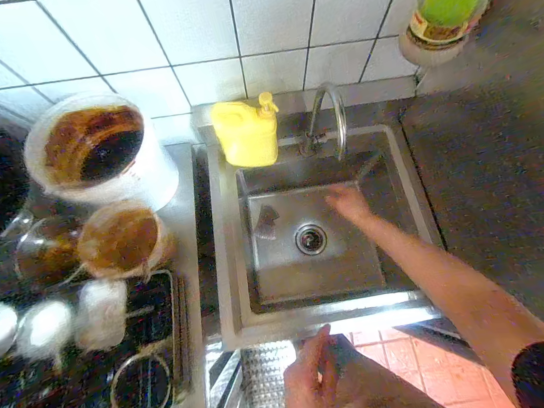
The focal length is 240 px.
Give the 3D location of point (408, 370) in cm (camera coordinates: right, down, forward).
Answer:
(69.7, 84.7, 124.8)

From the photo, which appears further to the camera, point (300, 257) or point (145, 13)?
point (300, 257)

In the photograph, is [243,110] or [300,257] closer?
[243,110]

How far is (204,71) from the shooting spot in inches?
23.71

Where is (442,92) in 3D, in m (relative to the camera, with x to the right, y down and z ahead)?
(0.429, -0.280, 0.616)

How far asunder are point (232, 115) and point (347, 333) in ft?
4.112

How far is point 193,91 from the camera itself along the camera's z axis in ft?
2.063

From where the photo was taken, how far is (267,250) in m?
0.907

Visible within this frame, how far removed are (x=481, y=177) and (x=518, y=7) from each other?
324mm

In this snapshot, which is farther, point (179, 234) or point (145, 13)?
point (179, 234)

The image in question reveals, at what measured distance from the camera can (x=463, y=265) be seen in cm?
61.5

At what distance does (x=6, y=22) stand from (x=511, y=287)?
111.7 centimetres

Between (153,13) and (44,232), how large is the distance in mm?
587

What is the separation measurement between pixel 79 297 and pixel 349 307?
64.8 cm

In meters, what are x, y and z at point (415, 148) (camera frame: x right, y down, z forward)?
(0.422, -0.162, 0.719)

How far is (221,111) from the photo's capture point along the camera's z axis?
0.551 m

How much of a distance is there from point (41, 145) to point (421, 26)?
2.584 feet

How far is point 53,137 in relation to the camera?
556mm

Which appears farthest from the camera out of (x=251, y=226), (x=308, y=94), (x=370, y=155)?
(x=251, y=226)

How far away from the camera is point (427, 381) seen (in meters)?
1.251

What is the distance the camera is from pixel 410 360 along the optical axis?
126.5cm

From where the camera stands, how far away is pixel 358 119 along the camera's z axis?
79.1 centimetres

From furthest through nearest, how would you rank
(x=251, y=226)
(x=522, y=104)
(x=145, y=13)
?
(x=251, y=226), (x=522, y=104), (x=145, y=13)
